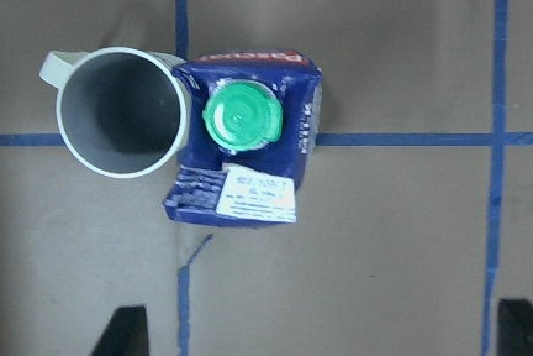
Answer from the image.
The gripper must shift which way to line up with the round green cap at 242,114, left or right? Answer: left
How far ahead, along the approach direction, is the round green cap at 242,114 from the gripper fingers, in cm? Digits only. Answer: 9.7
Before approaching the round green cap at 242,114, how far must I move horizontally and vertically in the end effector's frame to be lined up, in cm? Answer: left 2.7, up 4.7
